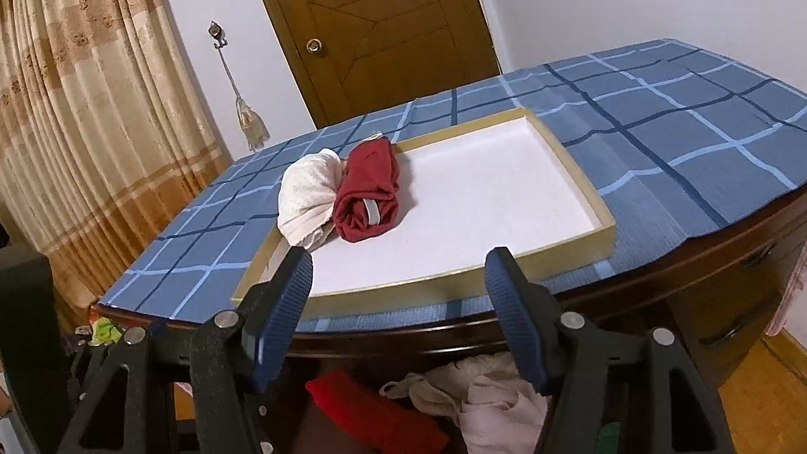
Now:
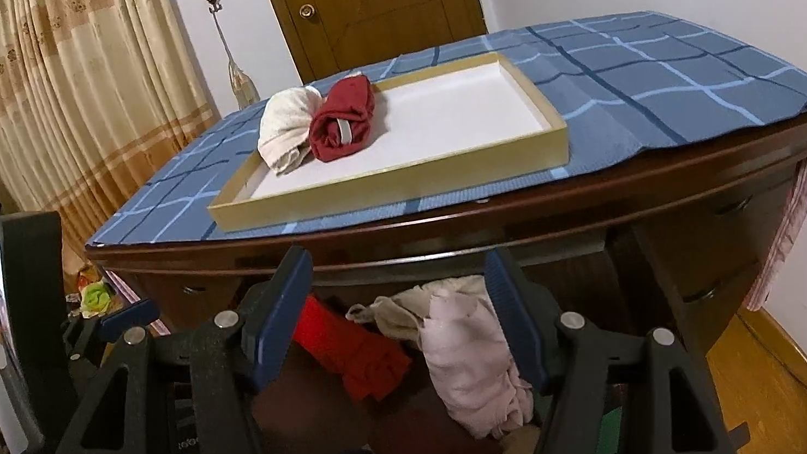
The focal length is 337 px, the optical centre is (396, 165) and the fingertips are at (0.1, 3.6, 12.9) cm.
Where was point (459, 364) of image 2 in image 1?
[498, 444]
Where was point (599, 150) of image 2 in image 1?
[644, 240]
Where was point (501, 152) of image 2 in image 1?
[549, 255]
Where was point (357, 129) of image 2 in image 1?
[385, 208]
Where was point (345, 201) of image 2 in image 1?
[382, 302]
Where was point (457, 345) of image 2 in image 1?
[496, 428]
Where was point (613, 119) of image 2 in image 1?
[653, 197]
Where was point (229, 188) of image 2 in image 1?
[251, 273]
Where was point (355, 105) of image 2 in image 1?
[382, 183]
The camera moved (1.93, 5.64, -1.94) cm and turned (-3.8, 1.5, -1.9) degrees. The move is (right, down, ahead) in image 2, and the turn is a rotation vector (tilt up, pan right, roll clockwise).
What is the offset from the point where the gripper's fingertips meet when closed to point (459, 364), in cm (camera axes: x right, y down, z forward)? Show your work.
In image 1: (498, 444)
Lens distortion: too large to triangulate
Estimated depth ≈ 21.9 cm
Right of the camera ≈ 4.8 cm
Down from the camera ≈ 15.1 cm
Offset = (right, down, depth) - fingertips = (4.8, 15.1, 21.9) - (0.1, 3.6, 12.9) = (4.7, 11.5, 9.0) cm
Would closing now pinch that exact spot? no
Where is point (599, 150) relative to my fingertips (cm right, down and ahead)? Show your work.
In image 1: (644, 240)
Lens distortion: too large to triangulate
Estimated depth ≈ 21.2 cm
Right of the camera ≈ 14.8 cm
Down from the camera ≈ -1.1 cm
Offset = (right, down, depth) - fingertips = (14.8, -1.1, 21.2) - (0.1, 3.6, 12.9) = (14.7, -4.7, 8.3) cm
Would closing now pinch that exact spot? no
